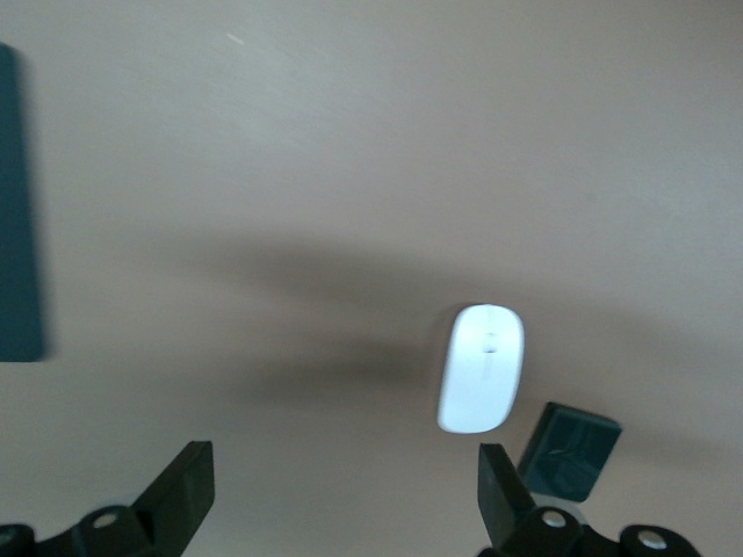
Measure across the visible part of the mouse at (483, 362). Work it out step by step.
Physical span ≈ 10.9 cm
Edge pixels: (471, 433), (494, 305)
Apparent span = √((494 − 471)² + (433 − 305)²) = 130 px
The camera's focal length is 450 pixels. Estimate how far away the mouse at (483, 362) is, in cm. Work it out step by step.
Depth = focal length × physical span ÷ apparent span = 450 × 10.9 ÷ 130 = 37.7 cm
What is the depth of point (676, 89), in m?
0.342
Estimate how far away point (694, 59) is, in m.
0.338
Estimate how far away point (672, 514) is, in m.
0.450
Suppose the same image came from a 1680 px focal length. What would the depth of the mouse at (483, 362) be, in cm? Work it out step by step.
Depth = focal length × physical span ÷ apparent span = 1680 × 10.9 ÷ 130 = 140.9 cm
